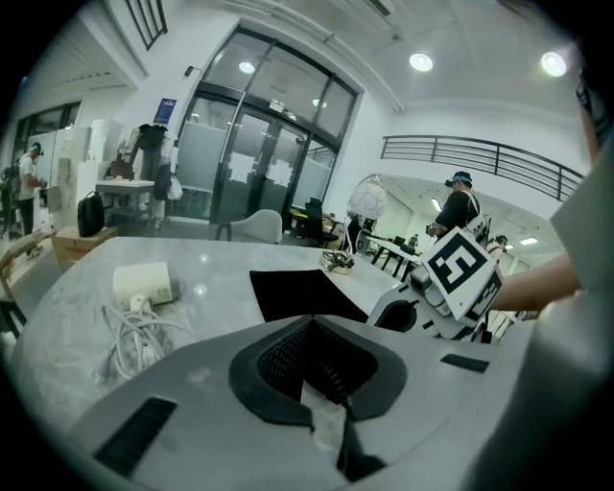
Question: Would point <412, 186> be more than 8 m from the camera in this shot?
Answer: No

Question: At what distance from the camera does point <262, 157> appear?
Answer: 2.62 m

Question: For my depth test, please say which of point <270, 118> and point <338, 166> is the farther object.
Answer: Point <338, 166>

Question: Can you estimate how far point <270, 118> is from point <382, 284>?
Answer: 3.42 m

